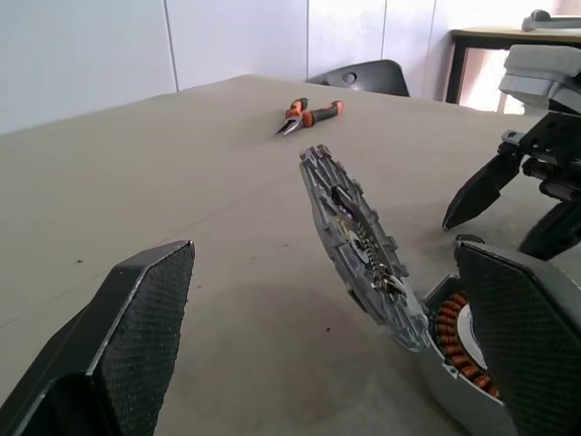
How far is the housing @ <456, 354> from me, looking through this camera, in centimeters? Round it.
Looks like 17 cm.
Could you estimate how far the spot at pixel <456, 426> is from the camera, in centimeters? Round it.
The spot at pixel <456, 426> sits about 17 cm away.
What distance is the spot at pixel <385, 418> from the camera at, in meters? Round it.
Looks like 0.17 m.
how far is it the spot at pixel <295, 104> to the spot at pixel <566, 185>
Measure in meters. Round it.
Around 0.40 m, point to point.
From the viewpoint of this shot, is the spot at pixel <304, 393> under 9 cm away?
nope
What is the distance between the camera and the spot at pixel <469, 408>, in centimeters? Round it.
Around 16 cm.
